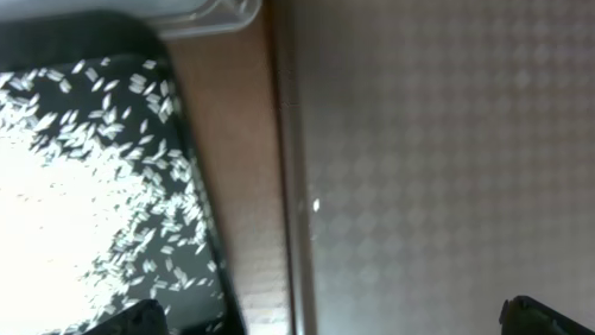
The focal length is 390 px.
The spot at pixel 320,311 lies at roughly 24.3 cm from the camera.
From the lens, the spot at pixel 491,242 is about 26.4 cm away.
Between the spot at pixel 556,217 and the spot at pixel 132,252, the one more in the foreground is the spot at pixel 132,252.
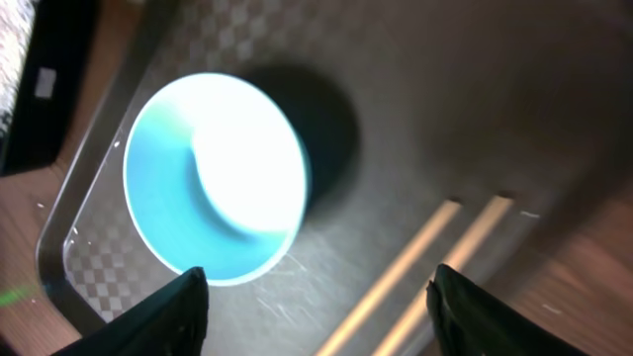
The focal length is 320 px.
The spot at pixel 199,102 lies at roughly 20.2 cm from the camera.
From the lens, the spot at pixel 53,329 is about 29.6 cm away.
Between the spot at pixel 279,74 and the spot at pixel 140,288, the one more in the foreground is the spot at pixel 279,74.
